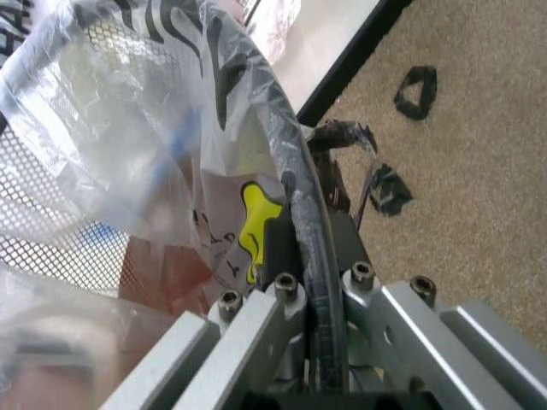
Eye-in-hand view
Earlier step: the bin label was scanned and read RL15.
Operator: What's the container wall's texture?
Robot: It is a white mesh full of small holes.
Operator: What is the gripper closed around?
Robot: The plastic-covered rim of the container
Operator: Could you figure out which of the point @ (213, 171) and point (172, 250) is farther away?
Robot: Point (172, 250)
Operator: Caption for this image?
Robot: A robot gripper holds the rim of a mesh container lined with a plastic bag.
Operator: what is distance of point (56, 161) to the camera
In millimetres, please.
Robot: 172 millimetres
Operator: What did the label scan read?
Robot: RL15
